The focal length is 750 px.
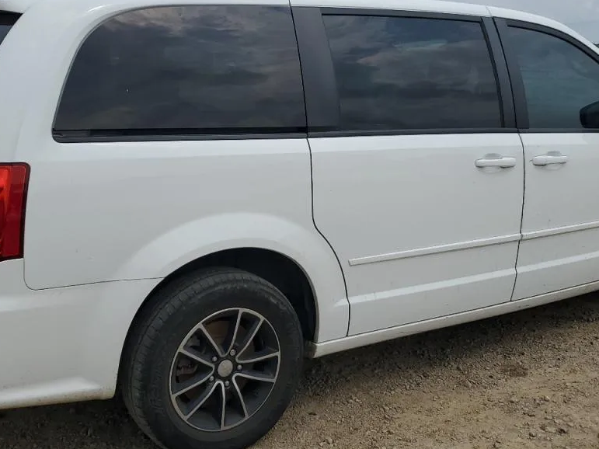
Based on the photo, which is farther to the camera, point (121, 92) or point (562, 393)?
point (562, 393)

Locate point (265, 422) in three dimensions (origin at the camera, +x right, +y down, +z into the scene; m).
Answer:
(-0.15, 0.84, 3.17)

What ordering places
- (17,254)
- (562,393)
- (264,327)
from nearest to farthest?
(17,254) → (264,327) → (562,393)

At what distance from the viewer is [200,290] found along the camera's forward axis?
285cm

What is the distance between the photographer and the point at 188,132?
2.88 metres

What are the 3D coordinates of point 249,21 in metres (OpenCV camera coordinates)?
(-0.21, -0.84, 3.11)

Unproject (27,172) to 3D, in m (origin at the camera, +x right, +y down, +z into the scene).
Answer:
(-0.92, -0.18, 2.53)

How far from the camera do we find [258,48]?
3.10 m

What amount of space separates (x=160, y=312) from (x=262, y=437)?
33.0 inches

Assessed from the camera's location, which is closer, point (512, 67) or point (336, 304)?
point (336, 304)

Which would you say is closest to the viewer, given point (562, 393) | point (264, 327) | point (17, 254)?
point (17, 254)

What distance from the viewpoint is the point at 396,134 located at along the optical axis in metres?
3.40

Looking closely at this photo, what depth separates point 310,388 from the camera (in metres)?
3.80

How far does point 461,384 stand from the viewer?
3.84 m

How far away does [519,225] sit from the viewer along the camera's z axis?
12.7 ft

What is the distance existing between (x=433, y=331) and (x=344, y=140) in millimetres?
1804

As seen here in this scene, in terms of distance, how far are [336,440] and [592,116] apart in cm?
237

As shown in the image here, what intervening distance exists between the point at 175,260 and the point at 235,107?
2.22 ft

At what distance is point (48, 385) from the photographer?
269cm

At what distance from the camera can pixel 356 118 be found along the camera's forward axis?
10.9ft

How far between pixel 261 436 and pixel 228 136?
1276 mm

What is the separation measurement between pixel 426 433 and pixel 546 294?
126cm

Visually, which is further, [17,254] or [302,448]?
[302,448]
